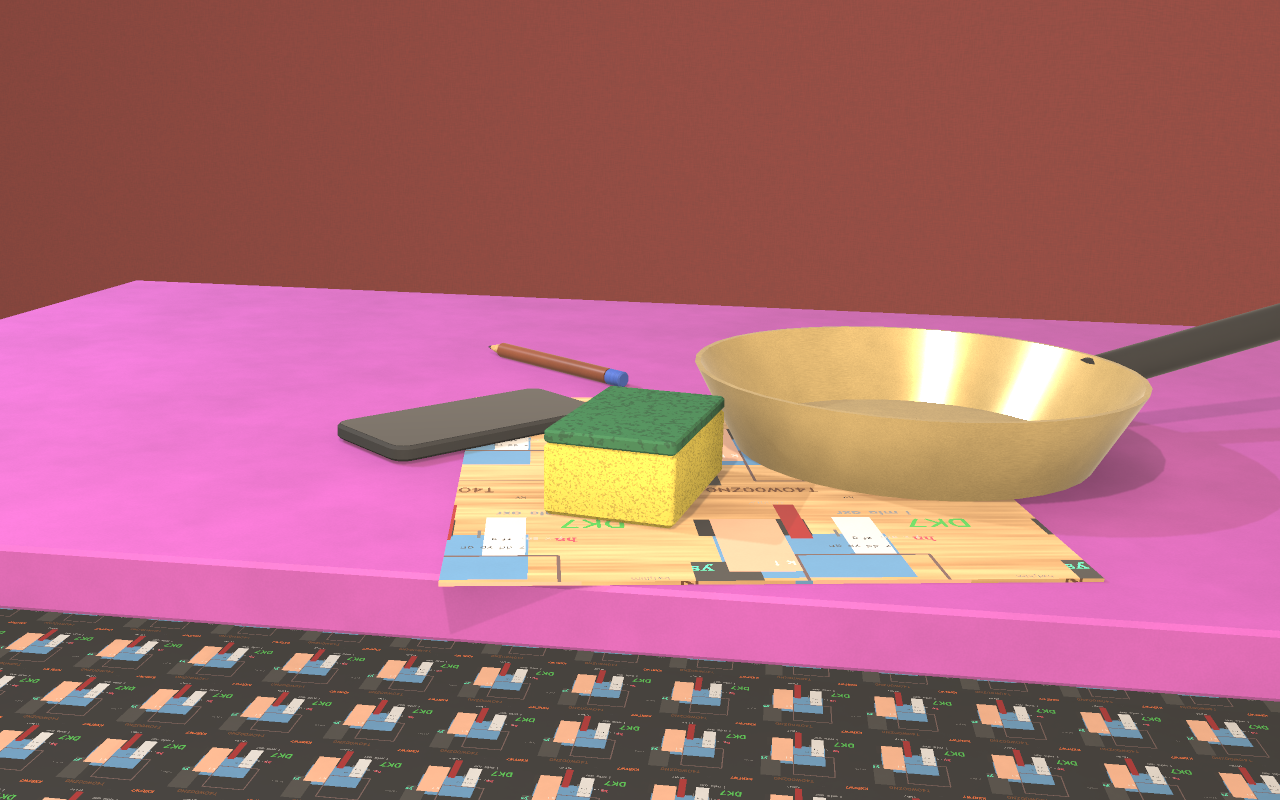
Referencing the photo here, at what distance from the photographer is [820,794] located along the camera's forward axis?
6.473ft

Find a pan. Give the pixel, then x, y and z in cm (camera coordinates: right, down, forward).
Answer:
(949, 392), at (19.1, -0.5, 78.5)

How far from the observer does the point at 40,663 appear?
2.345 m

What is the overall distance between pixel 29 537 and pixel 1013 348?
0.547 m

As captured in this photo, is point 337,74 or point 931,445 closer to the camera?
point 931,445

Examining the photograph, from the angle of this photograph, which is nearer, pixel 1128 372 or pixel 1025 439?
pixel 1025 439

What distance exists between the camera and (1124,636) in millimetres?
478

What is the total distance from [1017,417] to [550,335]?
1.265ft

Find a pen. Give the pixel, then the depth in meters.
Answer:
(562, 364), 0.861 meters

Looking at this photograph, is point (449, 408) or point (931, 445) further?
point (449, 408)

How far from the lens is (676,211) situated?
348.4cm

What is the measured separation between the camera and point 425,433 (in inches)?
26.51

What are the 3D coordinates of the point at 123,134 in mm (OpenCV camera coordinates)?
(-1696, -872, 4184)

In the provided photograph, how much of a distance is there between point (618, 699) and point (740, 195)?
1599mm

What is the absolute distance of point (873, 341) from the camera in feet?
2.633

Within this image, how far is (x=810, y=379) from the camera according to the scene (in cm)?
78.5

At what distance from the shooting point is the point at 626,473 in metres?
0.560

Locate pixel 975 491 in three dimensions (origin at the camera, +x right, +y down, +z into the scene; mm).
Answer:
(159, 43, 606)

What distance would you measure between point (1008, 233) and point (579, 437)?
278.9 cm
